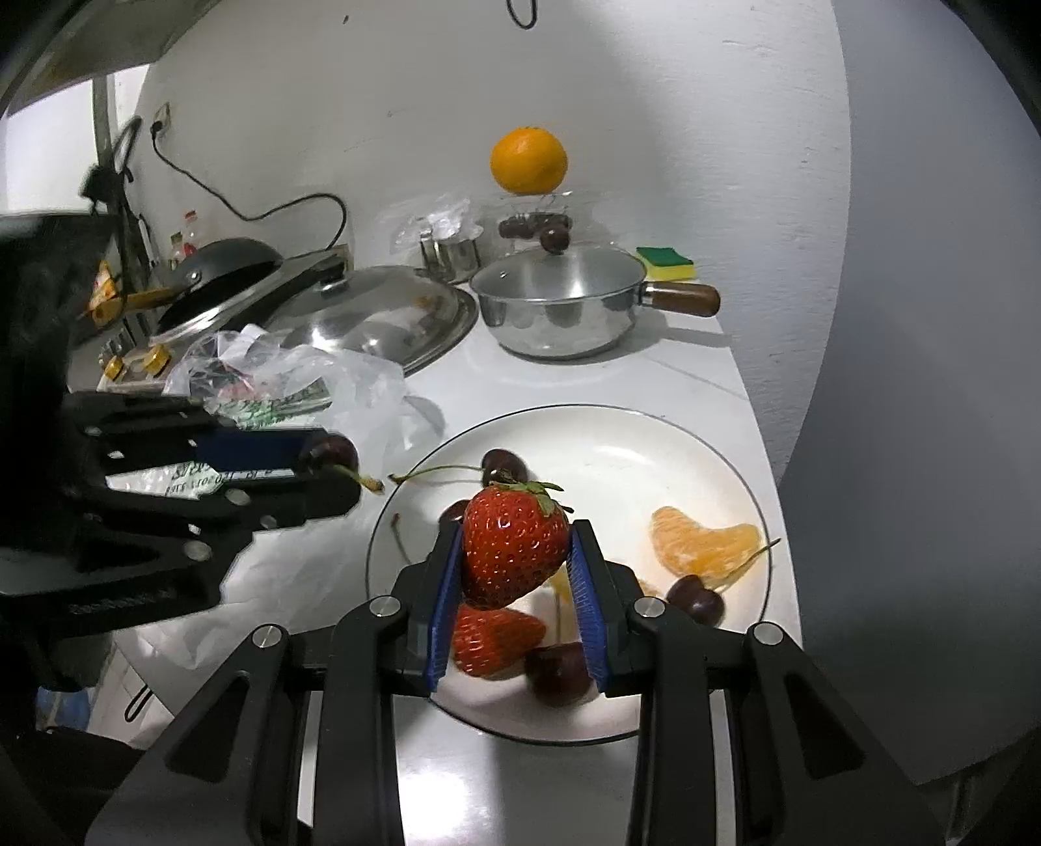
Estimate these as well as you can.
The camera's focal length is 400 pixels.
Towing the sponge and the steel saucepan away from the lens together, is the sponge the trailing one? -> no
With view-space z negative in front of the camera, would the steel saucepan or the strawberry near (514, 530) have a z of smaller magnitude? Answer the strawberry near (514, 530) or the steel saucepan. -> the strawberry
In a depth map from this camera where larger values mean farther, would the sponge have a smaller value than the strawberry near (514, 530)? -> no
